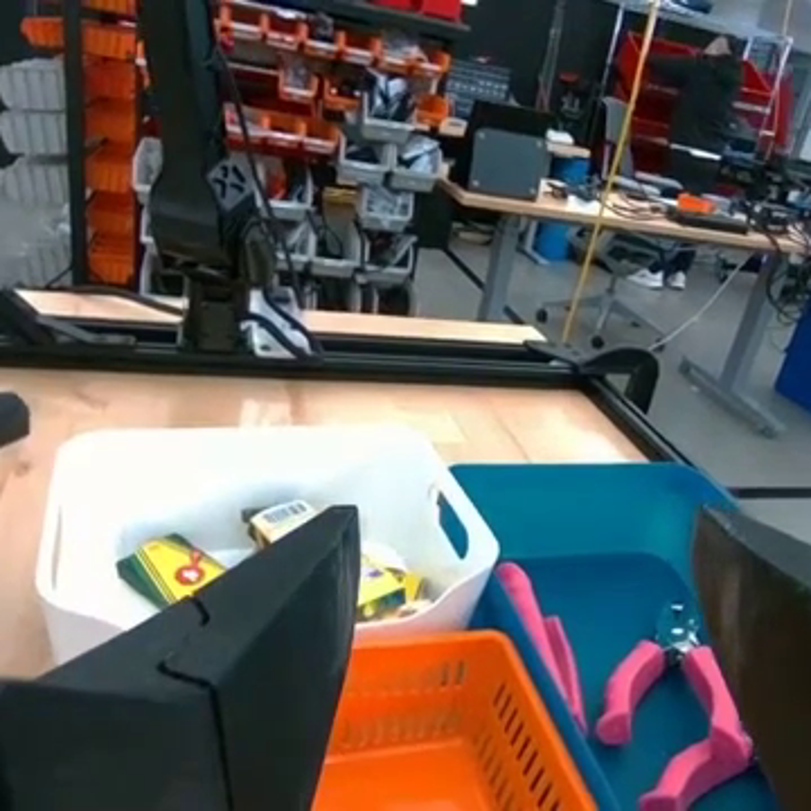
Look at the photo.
From the wrist cam's point of view, where is the orange tray seen at (442,735) relative to the gripper's aim, horizontally and vertically?

left 15 mm and down 199 mm

Along the line the hand is pointing, how far ahead of the fingertips does the orange tray seen at (442,735) lie?

162 mm

